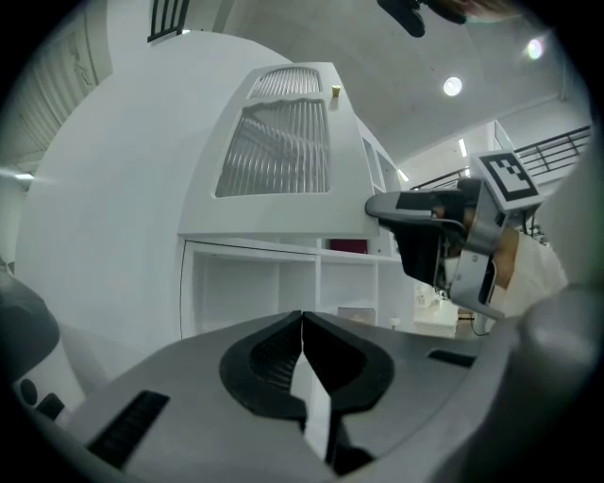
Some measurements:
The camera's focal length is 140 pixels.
[INFO] real distance the point at <266, 241> to the point at <400, 133>: 234 inches
[INFO] distance from camera to the point at <333, 278>: 27 inches
[INFO] sensor-to-point at <394, 167> distance: 32 inches
[INFO] depth of the point at <228, 274>: 17 inches
[INFO] distance the point at <382, 120> to the point at <228, 274>: 227 inches
